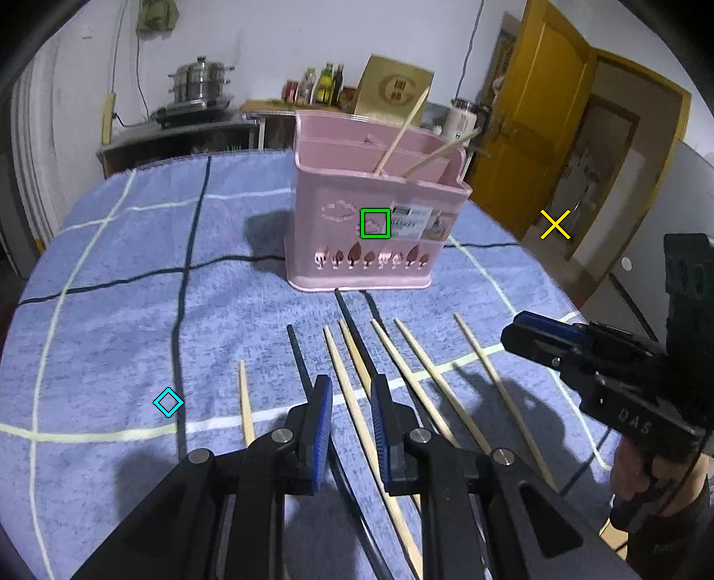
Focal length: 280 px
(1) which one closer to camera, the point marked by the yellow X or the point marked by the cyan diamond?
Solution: the point marked by the cyan diamond
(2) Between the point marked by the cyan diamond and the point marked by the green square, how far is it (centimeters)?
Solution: 20.2 cm
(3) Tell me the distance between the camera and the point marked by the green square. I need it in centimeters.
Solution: 20.8 cm
